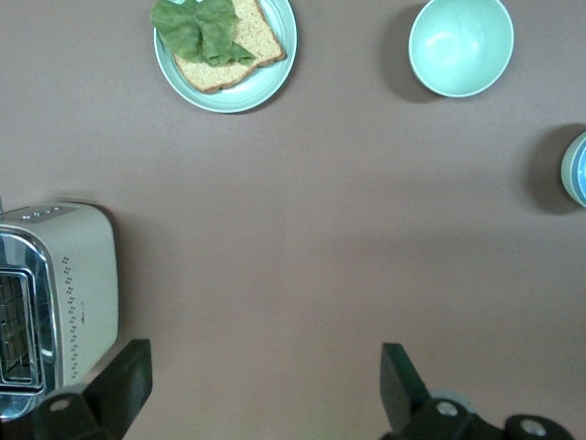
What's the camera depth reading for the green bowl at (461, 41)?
54.2 centimeters.
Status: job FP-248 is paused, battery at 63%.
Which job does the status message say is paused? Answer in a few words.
FP-248
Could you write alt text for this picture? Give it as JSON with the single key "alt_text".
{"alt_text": "Overhead view of a table with a toaster, an empty bowl, and a plate holding bread and a green leaf, with dark gripper fingers at the bottom edge"}
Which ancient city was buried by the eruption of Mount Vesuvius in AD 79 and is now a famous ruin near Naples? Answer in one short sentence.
The city was Pompeii.
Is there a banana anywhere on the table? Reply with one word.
No
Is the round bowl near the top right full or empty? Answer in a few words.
It is empty
